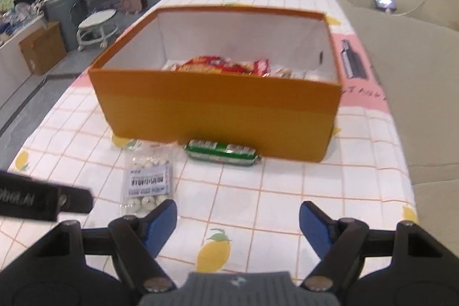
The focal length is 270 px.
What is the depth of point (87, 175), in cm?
32.0
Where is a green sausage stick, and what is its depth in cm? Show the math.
Location: (223, 151)
Edges: (184, 148), (258, 157)
Span in pixels = sqrt((258 - 184)^2 + (157 - 148)^2) = 75 px
True span ≈ 8.9 cm
Depth = focal length * true span / span in pixels = 270 * 8.9 / 75 = 32.0 cm
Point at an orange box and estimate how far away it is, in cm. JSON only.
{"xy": [217, 114], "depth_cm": 29.8}
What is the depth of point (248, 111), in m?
0.29
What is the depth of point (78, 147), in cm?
35.1
